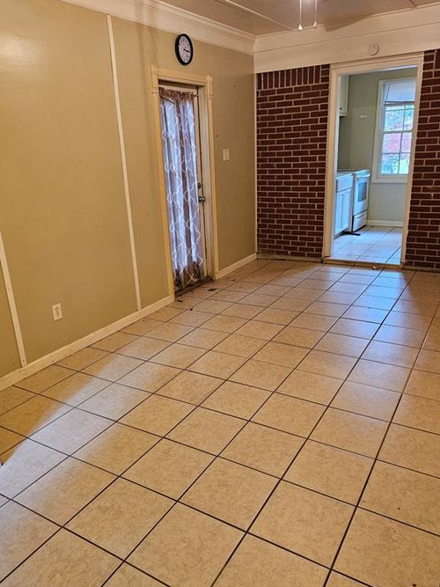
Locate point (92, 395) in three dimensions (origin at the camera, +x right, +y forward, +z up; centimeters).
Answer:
(-77, 257, -62)

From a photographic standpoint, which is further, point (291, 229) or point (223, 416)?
point (291, 229)

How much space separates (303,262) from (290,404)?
3.19 metres

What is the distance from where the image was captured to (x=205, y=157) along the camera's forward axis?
4344 millimetres

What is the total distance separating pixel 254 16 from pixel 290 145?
1.46m

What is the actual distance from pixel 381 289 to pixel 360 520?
2924mm

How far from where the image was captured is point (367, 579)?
55.5 inches

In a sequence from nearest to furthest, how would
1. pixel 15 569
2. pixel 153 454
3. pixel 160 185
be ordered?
pixel 15 569 → pixel 153 454 → pixel 160 185

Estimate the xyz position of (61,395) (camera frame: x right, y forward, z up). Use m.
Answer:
(-0.97, 2.59, -0.62)

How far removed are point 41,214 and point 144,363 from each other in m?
1.20

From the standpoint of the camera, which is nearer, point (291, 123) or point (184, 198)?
point (184, 198)

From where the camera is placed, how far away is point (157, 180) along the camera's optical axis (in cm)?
370

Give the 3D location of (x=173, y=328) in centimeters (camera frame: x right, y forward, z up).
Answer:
(-38, 349, -29)

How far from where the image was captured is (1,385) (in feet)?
8.67

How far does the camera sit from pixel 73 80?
283 cm

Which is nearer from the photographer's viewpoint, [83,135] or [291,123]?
[83,135]

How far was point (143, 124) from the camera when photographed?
348 cm

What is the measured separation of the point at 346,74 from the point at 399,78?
2.25 m

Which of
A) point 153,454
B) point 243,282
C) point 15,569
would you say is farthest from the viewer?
point 243,282

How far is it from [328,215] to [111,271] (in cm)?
289

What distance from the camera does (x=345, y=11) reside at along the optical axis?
3.99 m

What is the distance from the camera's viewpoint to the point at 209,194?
4.44 meters

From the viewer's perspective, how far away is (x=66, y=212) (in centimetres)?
291
